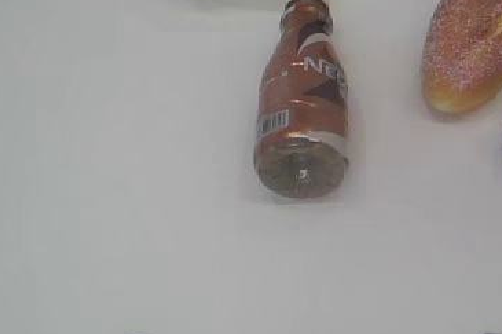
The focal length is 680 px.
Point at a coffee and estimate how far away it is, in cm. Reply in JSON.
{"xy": [303, 120], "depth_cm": 39.0}
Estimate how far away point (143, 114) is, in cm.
49.4
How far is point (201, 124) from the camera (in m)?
0.48
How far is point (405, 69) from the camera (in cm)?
48.3
